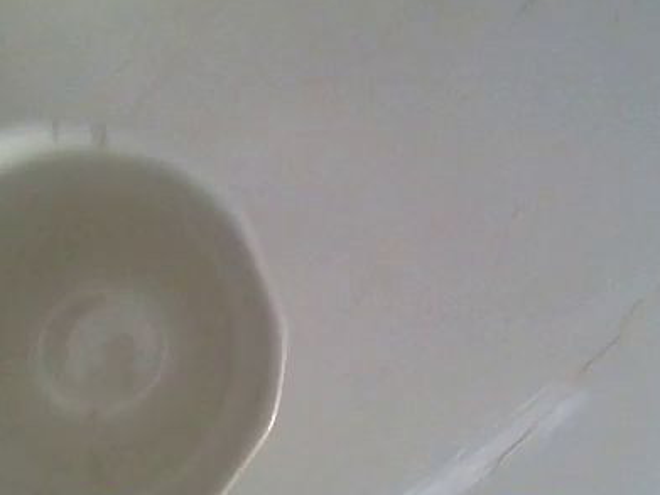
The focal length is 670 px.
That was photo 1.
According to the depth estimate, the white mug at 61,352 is 0.217 m from the camera.
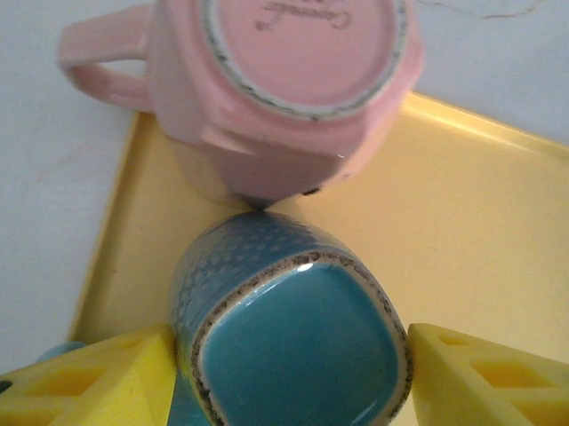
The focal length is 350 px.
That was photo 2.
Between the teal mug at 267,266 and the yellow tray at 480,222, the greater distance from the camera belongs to the yellow tray.
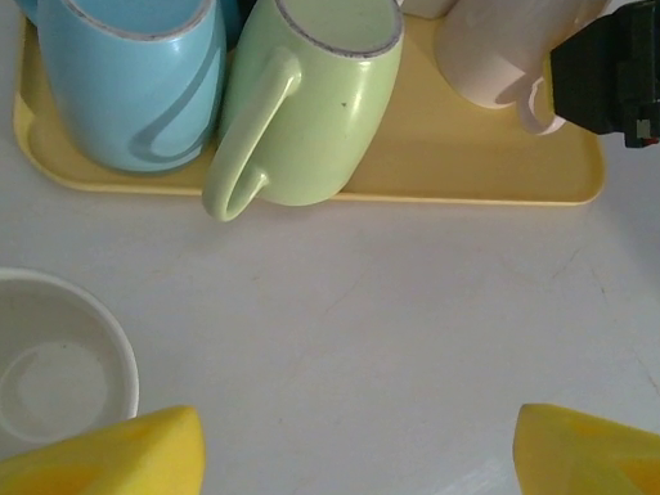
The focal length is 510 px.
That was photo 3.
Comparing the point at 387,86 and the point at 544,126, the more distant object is the point at 544,126.
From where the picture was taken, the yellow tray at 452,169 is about 0.339 m away.
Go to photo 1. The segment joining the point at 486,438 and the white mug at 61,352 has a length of 0.160 m.
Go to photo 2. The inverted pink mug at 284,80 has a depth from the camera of 0.074 m.
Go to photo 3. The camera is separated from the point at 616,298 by 0.362 m.
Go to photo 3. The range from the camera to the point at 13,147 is 0.261 m.
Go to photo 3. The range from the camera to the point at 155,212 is 0.276 m.
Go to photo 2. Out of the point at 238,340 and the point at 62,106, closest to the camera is the point at 238,340.
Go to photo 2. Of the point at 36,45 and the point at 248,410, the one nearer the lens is the point at 248,410.
